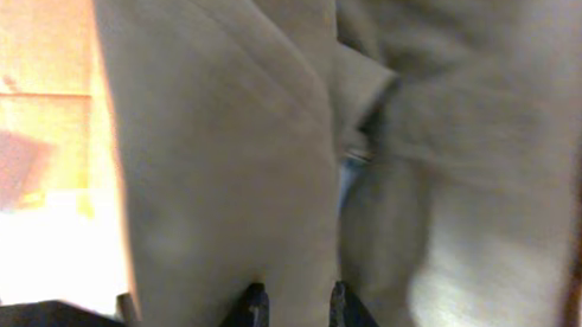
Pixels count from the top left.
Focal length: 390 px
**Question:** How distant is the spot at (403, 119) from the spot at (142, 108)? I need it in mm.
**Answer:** Just about 93 mm.

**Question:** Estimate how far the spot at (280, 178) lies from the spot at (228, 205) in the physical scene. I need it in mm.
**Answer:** Estimated: 15 mm.

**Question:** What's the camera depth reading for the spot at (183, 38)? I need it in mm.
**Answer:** 88 mm.

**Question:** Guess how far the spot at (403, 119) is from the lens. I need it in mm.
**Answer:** Approximately 143 mm.

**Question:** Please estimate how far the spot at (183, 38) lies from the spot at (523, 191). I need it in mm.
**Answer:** roughly 101 mm

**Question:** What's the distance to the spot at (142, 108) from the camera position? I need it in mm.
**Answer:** I'd estimate 89 mm.

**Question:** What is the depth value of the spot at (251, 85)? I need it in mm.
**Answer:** The depth is 94 mm.

